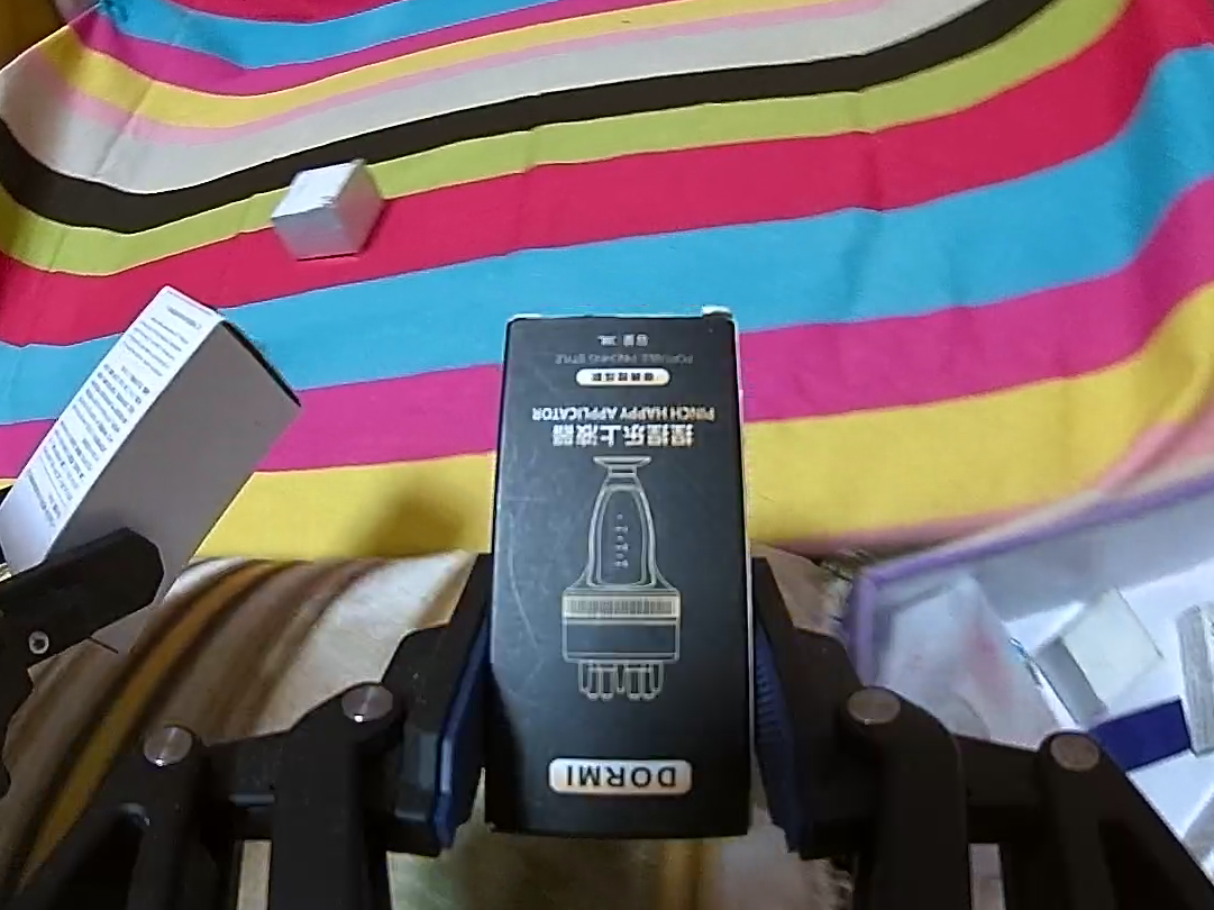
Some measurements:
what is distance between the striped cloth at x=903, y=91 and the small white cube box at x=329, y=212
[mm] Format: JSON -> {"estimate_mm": 315}
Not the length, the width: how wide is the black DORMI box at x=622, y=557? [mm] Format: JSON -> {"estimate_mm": 36}
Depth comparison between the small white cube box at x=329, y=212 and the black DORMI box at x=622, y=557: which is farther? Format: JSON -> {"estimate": "small white cube box"}
